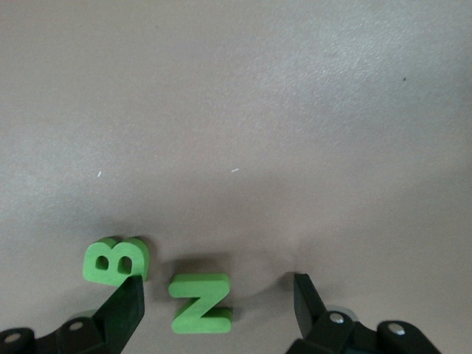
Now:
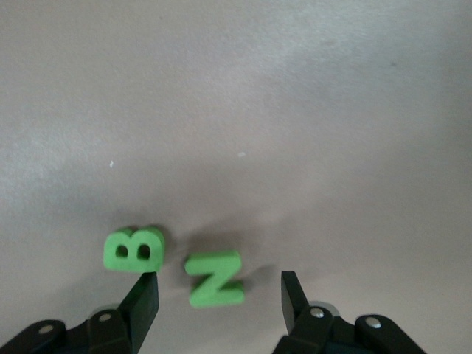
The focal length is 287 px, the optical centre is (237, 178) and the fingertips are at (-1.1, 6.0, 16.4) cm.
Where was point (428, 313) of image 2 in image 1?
out of view
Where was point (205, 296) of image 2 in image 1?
[188, 321]
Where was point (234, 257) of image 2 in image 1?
[223, 282]
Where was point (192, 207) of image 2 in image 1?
[181, 223]
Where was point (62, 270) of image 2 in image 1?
[42, 281]
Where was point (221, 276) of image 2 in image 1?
[207, 300]
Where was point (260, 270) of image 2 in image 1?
[251, 297]
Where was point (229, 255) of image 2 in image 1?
[217, 279]
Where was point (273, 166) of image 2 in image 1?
[269, 184]
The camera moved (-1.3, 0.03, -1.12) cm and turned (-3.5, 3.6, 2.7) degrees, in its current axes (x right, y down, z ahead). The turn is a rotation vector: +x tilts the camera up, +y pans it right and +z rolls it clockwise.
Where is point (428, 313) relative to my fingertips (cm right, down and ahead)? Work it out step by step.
Same point in image 1: out of view, so can't triangulate
Depth by eye: about 18.1 cm
Right of the camera: about 12.2 cm
Down from the camera: about 8.7 cm
From the fingertips = (right, down, depth) - fingertips = (12.2, 8.7, 18.1) - (-1.1, 6.0, 16.4) = (13.3, 2.7, 1.7) cm
Would the fingertips close on that exact spot? no
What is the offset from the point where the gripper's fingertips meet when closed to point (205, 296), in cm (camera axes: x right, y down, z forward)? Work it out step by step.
Same point in image 1: (188, 321)
Lens distortion: small
With the camera's turn undone = (188, 321) rotated by (3.5, -3.6, -2.7) degrees = (177, 304)
Shift in x = 177 - 205 = -28 px
Pixels from centre = 177 - 237 = -60 px
Depth = (focal length * move right - pixels from centre * move ahead) / shift = (287 * (-1.3) - (-60) * (-1.12)) / (-28) = (-373.1 - 67.2) / (-28) = -440.3 / (-28) = 15.7 cm
Right of the camera = (x - centre x) * depth / focal length = (205 - 237) * 15.7 / 287 = -1.8 cm
Down from the camera = (y - centre y) * depth / focal length = (296 - 178) * 15.7 / 287 = 6.5 cm
From the fingertips = (right, down, depth) - fingertips = (-1.8, 6.5, 15.7) - (-1.1, 6.0, 16.4) = (-0.7, 0.5, -0.7) cm
Would the fingertips close on that exact spot? yes
